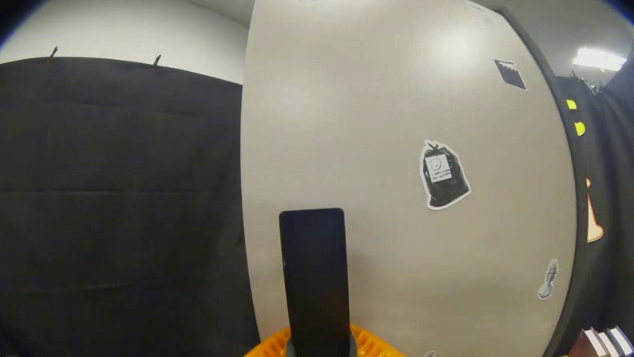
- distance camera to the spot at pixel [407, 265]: 14.6 centimetres.
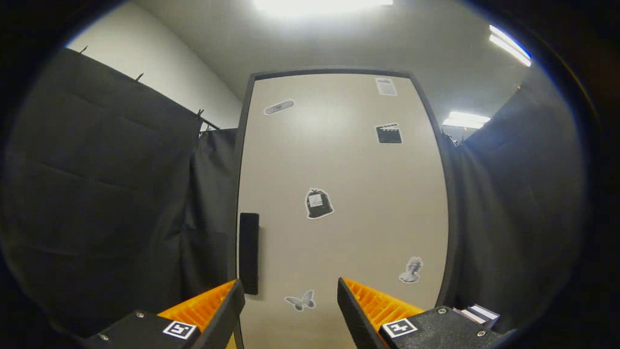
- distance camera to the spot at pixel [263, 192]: 30.6 centimetres.
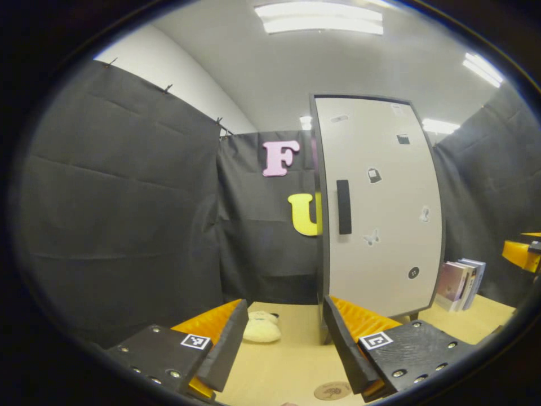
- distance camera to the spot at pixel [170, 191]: 90.5 centimetres.
